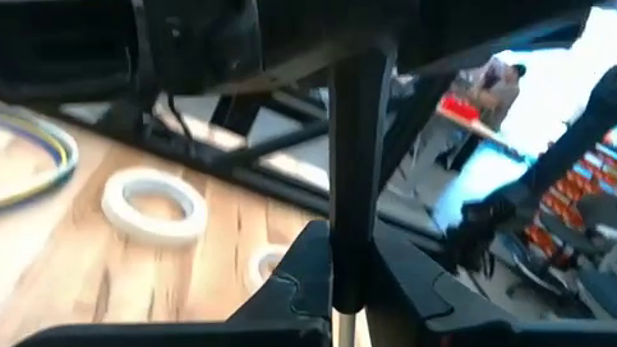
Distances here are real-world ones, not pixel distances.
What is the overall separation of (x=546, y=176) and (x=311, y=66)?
0.73 m

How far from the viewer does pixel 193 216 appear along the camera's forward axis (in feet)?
1.55

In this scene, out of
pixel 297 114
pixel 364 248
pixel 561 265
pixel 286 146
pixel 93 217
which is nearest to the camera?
pixel 364 248

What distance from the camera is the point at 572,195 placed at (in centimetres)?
325.4

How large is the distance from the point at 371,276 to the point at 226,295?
358mm

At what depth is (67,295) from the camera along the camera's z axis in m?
0.33

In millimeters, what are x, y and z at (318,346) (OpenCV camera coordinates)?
(1, 16, 38)

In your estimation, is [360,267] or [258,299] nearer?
[258,299]

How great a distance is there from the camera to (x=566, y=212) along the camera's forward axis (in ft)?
10.58

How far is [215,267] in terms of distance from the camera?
442mm

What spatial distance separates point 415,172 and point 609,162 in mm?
1516

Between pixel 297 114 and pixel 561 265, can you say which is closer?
pixel 297 114

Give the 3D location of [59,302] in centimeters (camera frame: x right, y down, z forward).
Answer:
(-19.4, 10.1, 32.2)

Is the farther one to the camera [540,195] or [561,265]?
[561,265]

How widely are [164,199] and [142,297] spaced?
0.15 metres

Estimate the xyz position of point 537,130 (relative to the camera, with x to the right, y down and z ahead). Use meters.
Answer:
(2.094, -0.392, 3.759)

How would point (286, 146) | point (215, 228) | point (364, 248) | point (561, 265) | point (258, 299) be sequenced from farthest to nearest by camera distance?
1. point (561, 265)
2. point (286, 146)
3. point (215, 228)
4. point (364, 248)
5. point (258, 299)

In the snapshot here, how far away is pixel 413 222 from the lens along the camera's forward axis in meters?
0.75

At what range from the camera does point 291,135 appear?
58.2 cm

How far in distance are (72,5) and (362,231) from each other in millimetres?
97

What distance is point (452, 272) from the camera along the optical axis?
723mm

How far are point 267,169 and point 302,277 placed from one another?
59.4 cm

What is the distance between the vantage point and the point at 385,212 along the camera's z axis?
0.72 meters
